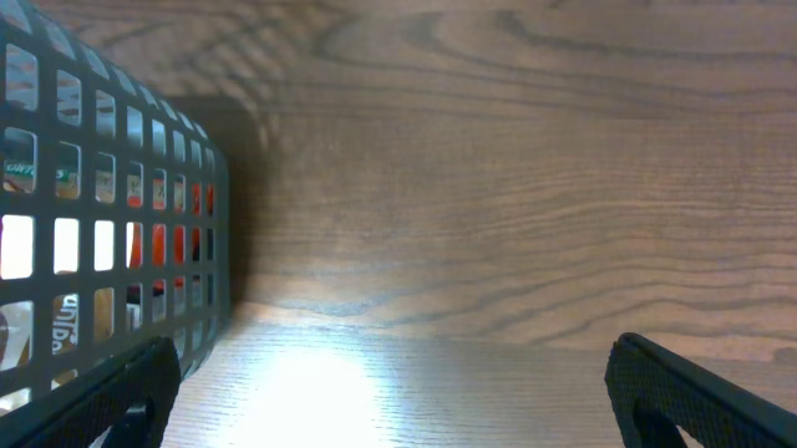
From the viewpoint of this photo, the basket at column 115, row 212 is twenty-two centimetres away.
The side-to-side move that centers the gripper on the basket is fifteen centimetres left.
